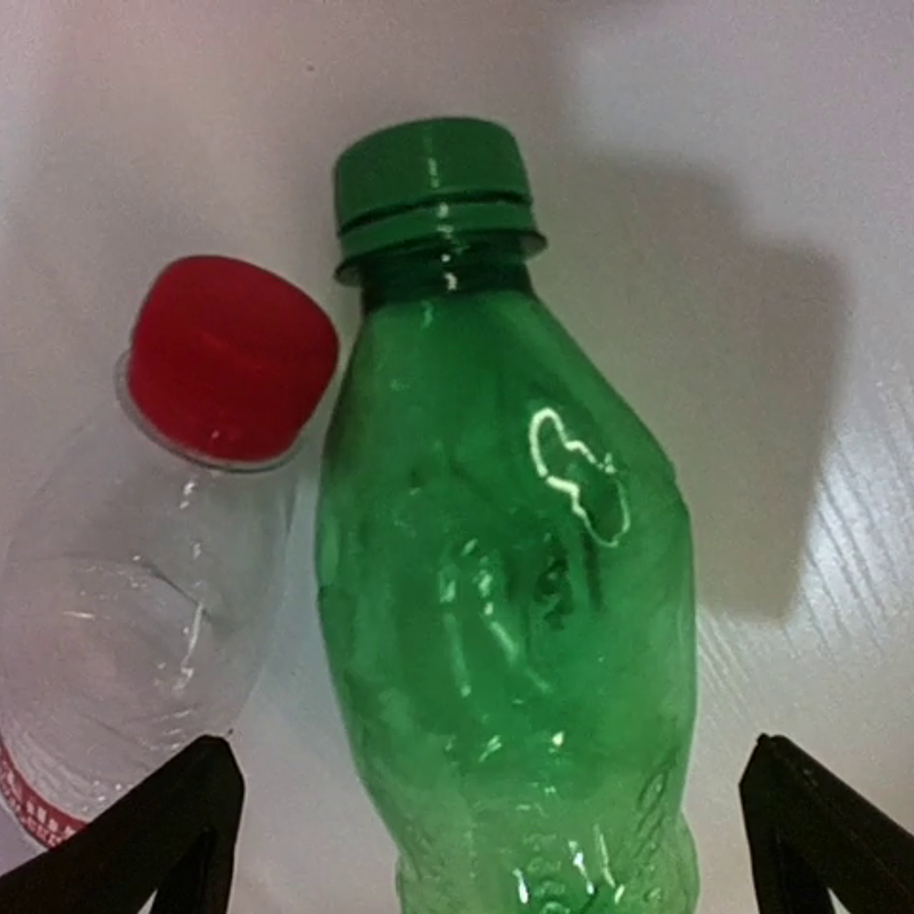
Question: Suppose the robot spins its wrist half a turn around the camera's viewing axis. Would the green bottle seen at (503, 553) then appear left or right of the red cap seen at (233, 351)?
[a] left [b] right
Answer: [a]

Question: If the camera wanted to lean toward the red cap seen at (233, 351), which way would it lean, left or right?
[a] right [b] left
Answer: [b]

